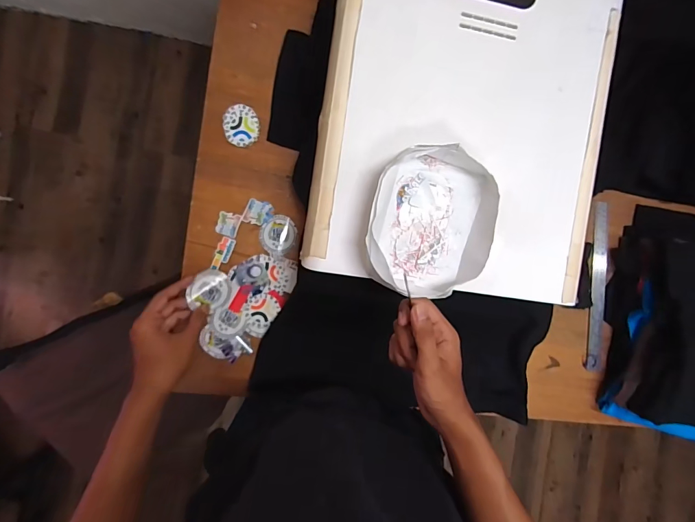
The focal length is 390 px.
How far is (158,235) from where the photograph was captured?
4.811 feet

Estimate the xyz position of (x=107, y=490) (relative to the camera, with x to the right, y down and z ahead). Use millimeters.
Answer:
(-249, 240, 436)

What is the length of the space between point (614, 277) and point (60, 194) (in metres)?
1.688

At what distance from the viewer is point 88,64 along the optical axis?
145.1cm

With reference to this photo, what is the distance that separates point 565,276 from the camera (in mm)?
542

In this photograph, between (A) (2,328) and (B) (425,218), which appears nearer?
(B) (425,218)

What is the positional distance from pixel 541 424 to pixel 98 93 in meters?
2.045

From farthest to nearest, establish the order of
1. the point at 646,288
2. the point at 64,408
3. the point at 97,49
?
the point at 97,49 → the point at 64,408 → the point at 646,288

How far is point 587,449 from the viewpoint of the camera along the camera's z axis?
5.017ft

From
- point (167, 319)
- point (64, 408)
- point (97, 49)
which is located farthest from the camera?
point (97, 49)

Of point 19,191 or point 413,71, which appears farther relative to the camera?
point 19,191

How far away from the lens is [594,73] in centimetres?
53.0

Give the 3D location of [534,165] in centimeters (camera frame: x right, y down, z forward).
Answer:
(27.2, -13.7, 54.0)

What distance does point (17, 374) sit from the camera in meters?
0.885

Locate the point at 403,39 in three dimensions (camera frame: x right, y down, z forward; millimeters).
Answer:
(77, -295, 517)

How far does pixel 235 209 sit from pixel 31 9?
153.2 cm

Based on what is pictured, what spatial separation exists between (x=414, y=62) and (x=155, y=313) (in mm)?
479

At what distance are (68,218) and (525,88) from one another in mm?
1533

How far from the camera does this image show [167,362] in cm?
51.1

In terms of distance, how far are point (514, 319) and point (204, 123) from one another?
619mm

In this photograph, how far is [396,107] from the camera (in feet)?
1.714

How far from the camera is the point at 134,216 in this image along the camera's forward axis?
1440mm

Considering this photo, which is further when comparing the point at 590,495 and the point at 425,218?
the point at 590,495
